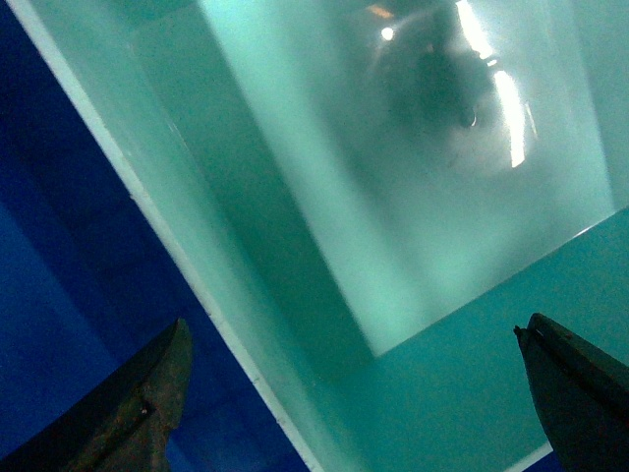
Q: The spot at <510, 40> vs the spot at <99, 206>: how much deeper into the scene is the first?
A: approx. 1.3 inches
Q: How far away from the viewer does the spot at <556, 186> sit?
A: approx. 10.1 inches
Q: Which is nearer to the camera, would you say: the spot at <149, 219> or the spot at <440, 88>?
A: the spot at <149, 219>
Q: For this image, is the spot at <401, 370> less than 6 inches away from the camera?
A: no
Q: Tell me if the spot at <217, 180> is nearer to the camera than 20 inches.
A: yes
